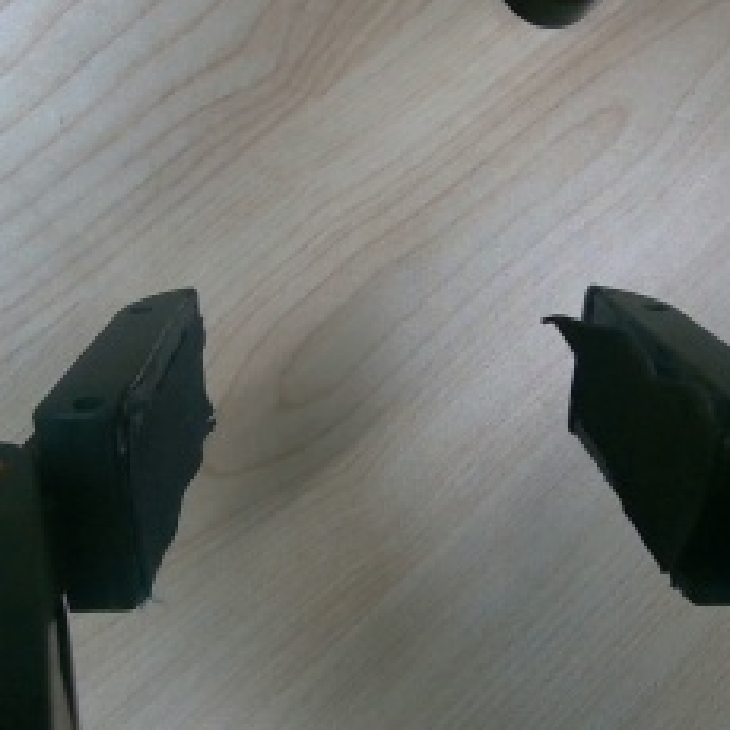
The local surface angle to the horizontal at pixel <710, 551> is 34°.
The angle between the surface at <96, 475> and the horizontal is 20°.
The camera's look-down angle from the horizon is 81°.
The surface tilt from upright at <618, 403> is 2°.
